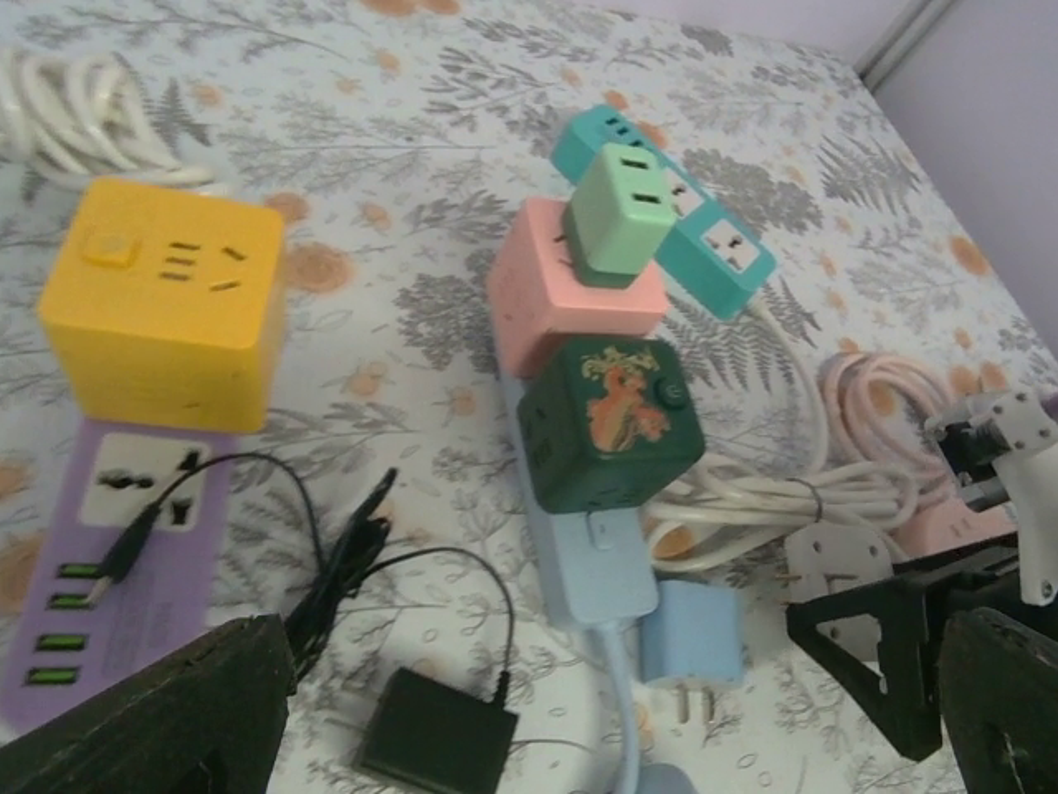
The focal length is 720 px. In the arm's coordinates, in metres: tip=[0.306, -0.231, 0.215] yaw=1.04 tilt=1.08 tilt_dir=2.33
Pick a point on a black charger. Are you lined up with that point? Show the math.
Black charger: at (437, 743)
Where the gripper would land if it went straight down: (360, 777)
Gap right in the image ≈ 0.023 m
Gap up in the image ≈ 0.011 m
Image right, in the arm's axes = (cos(yaw), sin(yaw)) = (cos(1.04), sin(1.04)) = (0.506, 0.862)
Image up, in the arm's axes = (-sin(yaw), cos(yaw)) = (-0.862, 0.506)
Move = gap right * image right + gap up * image up = 0.023 * (0.506, 0.862) + 0.011 * (-0.862, 0.506) = (0.002, 0.025) m
New position = tip + move = (0.306, -0.231) + (0.002, 0.025) = (0.308, -0.206) m
Length of the move = sqrt(0.002^2 + 0.025^2) = 0.025 m
Lined up (within 0.02 m)? 0.025 >= 0.02, so no
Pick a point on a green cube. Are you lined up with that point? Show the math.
Green cube: at (607, 417)
Where the gripper would land if it went straight down: (360, 777)
Gap right in the image ≈ 0.060 m
Gap up in the image ≈ 0.119 m
Image right, in the arm's axes = (cos(yaw), sin(yaw)) = (cos(1.04), sin(1.04)) = (0.506, 0.862)
Image up, in the arm's axes = (-sin(yaw), cos(yaw)) = (-0.862, 0.506)
Move = gap right * image right + gap up * image up = 0.060 * (0.506, 0.862) + 0.119 * (-0.862, 0.506) = (-0.072, 0.112) m
New position = tip + move = (0.306, -0.231) + (-0.072, 0.112) = (0.234, -0.119) m
Length of the move = sqrt((-0.072)^2 + 0.112^2) = 0.133 m
Lined up (within 0.02 m)? 0.133 >= 0.02, so no
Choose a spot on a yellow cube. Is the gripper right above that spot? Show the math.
Yellow cube: at (164, 288)
Where the gripper would land if it went straight down: (360, 777)
Gap right in the image ≈ -0.092 m
Gap up in the image ≈ 0.123 m
Image right, in the arm's axes = (cos(yaw), sin(yaw)) = (cos(1.04), sin(1.04)) = (0.506, 0.862)
Image up, in the arm's axes = (-sin(yaw), cos(yaw)) = (-0.862, 0.506)
Move = gap right * image right + gap up * image up = -0.092 * (0.506, 0.862) + 0.123 * (-0.862, 0.506) = (-0.153, -0.017) m
New position = tip + move = (0.306, -0.231) + (-0.153, -0.017) = (0.153, -0.248) m
Length of the move = sqrt((-0.153)^2 + (-0.017)^2) = 0.154 m
Lined up (within 0.02 m)? 0.154 >= 0.02, so no
